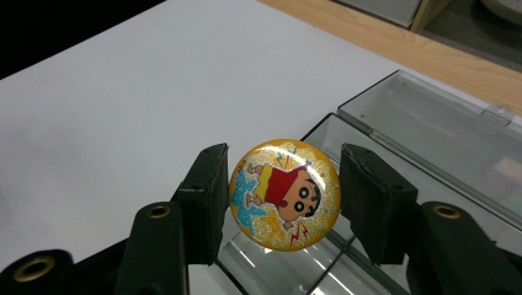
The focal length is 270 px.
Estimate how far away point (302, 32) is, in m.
0.326
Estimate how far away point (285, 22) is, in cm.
34.1
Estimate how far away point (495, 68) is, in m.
0.303
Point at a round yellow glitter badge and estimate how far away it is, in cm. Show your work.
Position in the image: (283, 189)
Edges: (229, 194), (340, 194)
Span in pixels = 340 - 229 = 111 px
True span ≈ 3.8 cm
Distance = focal length × true span / span in pixels = 270 × 3.8 / 111 = 9.2 cm
